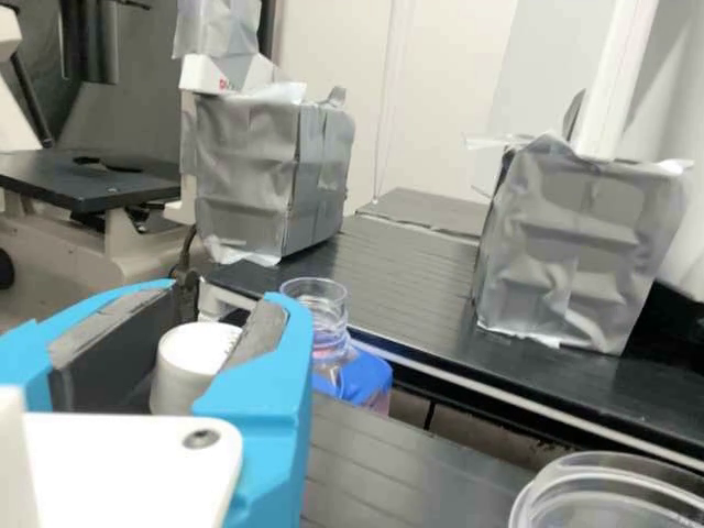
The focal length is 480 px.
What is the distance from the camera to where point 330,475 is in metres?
0.160

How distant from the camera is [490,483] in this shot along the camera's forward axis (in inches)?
6.58

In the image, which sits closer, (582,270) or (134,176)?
(582,270)

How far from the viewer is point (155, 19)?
1050 mm

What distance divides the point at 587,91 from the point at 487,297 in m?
0.134

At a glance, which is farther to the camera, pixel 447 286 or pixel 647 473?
pixel 447 286

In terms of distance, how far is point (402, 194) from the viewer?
77.3 centimetres

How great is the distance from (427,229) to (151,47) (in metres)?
0.863

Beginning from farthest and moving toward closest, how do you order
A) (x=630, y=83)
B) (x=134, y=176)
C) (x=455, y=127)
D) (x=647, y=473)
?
(x=455, y=127)
(x=134, y=176)
(x=630, y=83)
(x=647, y=473)

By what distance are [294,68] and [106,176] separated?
2.800ft

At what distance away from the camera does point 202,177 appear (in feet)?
1.229

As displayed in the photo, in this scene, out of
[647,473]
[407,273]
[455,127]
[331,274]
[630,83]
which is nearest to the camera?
[647,473]

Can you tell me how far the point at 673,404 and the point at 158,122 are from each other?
1.151 meters

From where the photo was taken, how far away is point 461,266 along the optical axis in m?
0.430

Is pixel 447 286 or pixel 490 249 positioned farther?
pixel 447 286

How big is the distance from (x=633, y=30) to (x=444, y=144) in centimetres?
83.1

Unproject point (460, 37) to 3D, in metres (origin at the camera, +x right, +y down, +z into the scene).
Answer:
(0.218, -0.474, 1.014)

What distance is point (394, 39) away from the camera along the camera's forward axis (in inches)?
11.75

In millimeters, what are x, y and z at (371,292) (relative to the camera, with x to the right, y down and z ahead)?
(11, 20, 340)

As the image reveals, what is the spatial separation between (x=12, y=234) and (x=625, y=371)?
19.84 inches

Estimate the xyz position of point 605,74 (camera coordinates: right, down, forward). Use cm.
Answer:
(13.4, -10.2, 26.2)

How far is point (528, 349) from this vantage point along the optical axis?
28.8cm

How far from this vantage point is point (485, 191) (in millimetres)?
552
